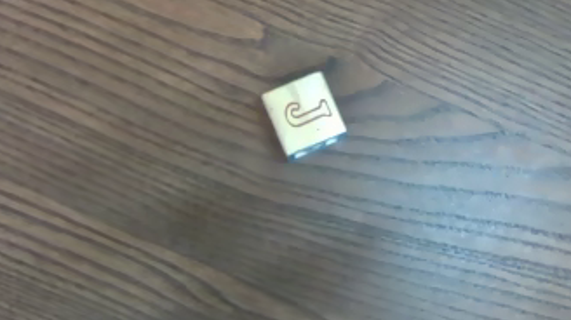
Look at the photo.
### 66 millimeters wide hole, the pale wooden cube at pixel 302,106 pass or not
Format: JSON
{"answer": true}

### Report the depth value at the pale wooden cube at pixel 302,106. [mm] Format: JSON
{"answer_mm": 256}

